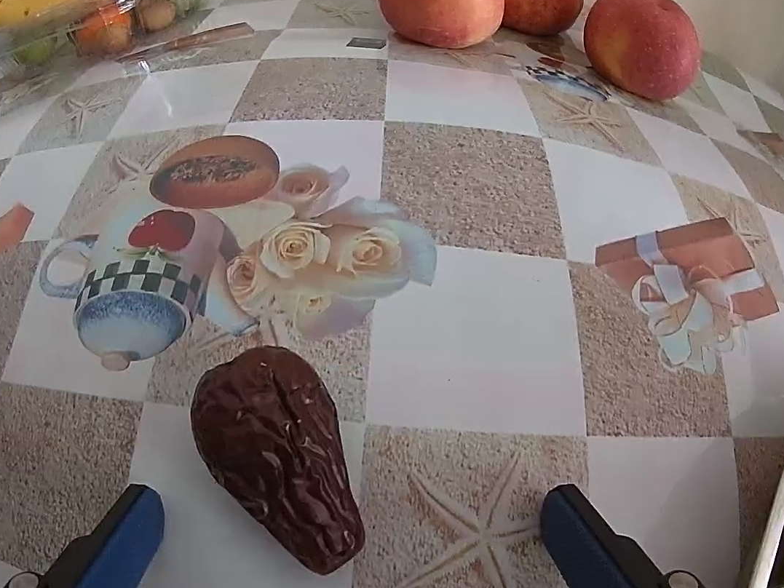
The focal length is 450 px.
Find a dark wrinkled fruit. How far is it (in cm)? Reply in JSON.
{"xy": [263, 420], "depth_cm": 8.7}
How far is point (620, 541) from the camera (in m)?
0.075
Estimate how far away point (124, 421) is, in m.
0.117
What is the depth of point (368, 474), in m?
0.111
